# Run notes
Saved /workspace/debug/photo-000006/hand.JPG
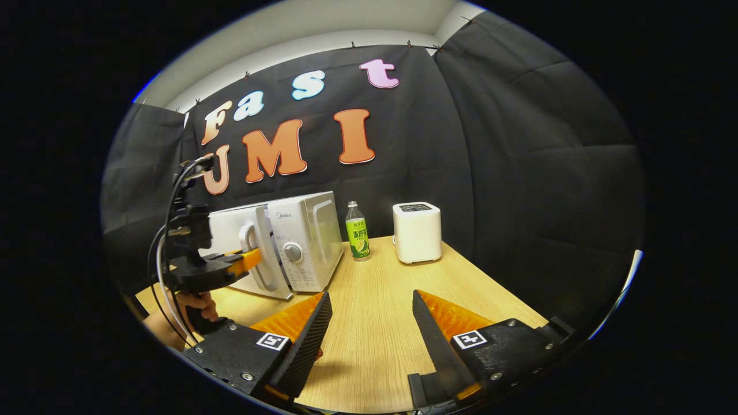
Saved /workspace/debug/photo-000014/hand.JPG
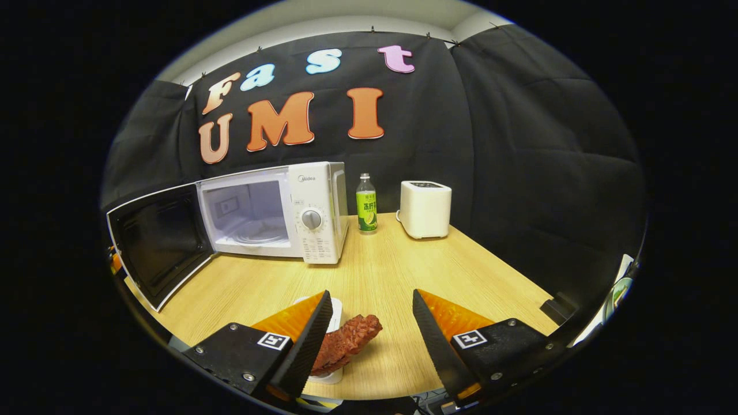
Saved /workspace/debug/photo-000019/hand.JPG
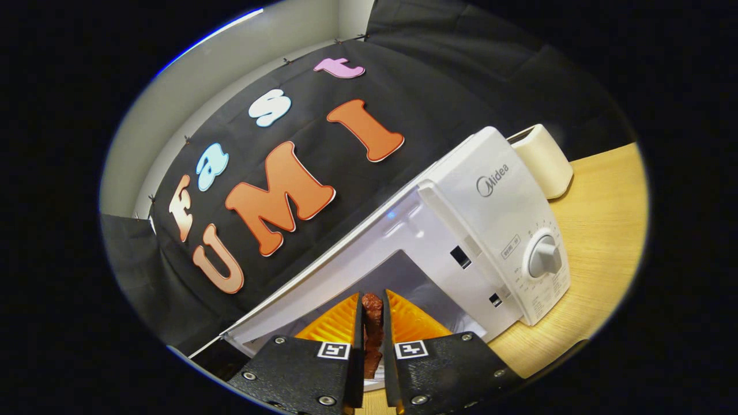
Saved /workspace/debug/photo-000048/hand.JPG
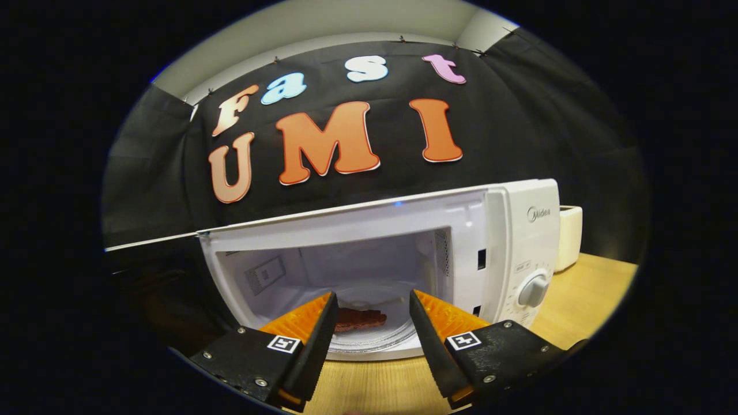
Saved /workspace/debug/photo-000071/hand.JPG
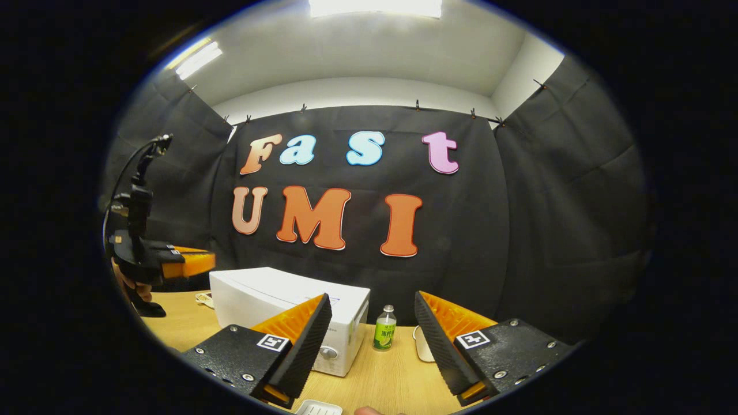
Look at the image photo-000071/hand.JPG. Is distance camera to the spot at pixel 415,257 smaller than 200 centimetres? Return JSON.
{"value": true}
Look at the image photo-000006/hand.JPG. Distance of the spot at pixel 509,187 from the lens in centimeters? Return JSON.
{"value_cm": 59.4}
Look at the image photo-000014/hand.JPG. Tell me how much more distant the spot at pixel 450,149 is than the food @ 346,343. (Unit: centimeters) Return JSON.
{"value_cm": 64.5}
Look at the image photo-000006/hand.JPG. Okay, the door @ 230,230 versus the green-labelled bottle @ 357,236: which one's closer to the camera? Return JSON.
{"value": "door"}
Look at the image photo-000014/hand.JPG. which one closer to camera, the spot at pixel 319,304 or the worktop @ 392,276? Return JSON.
{"value": "spot at pixel 319,304"}
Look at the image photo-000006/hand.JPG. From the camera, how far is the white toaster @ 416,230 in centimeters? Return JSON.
{"value_cm": 45.4}
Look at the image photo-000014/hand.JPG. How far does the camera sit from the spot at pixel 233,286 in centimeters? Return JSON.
{"value_cm": 28.0}
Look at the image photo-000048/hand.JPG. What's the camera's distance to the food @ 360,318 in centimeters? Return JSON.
{"value_cm": 24.8}
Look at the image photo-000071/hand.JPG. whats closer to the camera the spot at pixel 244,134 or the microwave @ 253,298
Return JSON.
{"value": "microwave @ 253,298"}
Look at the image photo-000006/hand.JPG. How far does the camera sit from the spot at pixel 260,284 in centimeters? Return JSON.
{"value_cm": 30.9}
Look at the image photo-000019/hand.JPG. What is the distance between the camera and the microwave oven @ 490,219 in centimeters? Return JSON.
{"value_cm": 9.6}
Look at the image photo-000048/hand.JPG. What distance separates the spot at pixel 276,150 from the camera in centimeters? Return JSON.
{"value_cm": 56.8}
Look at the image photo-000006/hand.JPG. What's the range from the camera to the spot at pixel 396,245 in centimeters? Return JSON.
{"value_cm": 54.4}
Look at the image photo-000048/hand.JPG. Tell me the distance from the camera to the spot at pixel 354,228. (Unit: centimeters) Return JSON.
{"value_cm": 15.0}
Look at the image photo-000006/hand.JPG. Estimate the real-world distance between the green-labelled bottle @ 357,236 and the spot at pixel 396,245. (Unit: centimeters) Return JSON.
{"value_cm": 12.2}
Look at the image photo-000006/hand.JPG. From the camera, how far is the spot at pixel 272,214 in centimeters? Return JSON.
{"value_cm": 34.2}
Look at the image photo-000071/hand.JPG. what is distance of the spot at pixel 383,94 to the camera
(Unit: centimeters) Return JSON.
{"value_cm": 146.0}
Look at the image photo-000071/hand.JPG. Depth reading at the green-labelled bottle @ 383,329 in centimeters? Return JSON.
{"value_cm": 43.3}
